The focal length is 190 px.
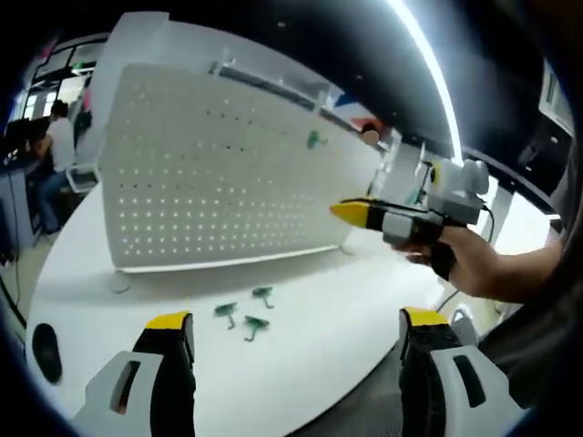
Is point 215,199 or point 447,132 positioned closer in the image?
point 215,199

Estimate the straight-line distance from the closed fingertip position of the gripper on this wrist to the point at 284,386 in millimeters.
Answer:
201

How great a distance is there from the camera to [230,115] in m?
0.274

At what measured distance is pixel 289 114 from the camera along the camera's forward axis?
0.336 metres

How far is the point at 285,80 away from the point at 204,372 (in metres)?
3.369

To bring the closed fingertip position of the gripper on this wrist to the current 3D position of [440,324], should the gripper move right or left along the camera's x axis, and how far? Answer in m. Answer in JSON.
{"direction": "right", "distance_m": 0.079}

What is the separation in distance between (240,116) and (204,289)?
324mm

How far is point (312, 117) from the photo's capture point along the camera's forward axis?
0.371 metres

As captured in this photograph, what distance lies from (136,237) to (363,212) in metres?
0.369

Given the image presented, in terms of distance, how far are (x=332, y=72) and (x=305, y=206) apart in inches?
138.11

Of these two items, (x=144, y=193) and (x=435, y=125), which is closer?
(x=144, y=193)

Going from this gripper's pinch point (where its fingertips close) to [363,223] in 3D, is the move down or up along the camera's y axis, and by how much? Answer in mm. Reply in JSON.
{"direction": "up", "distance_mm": 50}

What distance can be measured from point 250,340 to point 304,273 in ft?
0.818

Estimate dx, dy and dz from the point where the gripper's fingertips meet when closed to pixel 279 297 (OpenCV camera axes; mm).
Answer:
(-29, 105, 259)

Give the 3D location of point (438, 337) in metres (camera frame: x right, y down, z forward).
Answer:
(0.067, 0.053, 0.059)

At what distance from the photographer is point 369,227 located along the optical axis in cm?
21.1

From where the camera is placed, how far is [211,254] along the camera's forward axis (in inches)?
15.22

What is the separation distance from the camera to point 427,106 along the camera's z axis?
8.542 feet

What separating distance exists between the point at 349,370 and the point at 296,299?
19.2cm

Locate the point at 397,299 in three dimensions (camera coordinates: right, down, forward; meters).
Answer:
(0.305, 0.228, 0.481)

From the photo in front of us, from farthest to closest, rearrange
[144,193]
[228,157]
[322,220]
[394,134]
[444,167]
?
[394,134], [322,220], [228,157], [144,193], [444,167]

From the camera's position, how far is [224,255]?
40.8 centimetres

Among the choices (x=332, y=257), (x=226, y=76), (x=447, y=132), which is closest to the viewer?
(x=332, y=257)

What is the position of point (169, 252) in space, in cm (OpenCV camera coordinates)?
(-24.4, 5.9, 32.1)

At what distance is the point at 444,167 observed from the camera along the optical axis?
0.158 meters

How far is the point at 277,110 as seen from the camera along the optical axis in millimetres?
318
